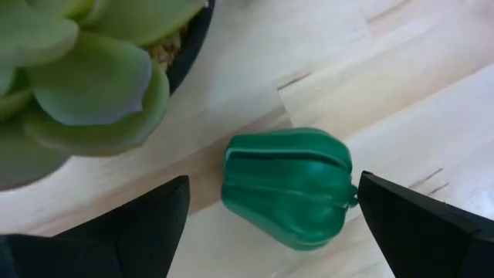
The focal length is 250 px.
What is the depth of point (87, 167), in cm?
11.1
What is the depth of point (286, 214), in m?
0.098
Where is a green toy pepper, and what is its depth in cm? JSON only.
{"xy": [290, 191], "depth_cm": 9.9}
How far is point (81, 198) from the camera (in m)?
0.111
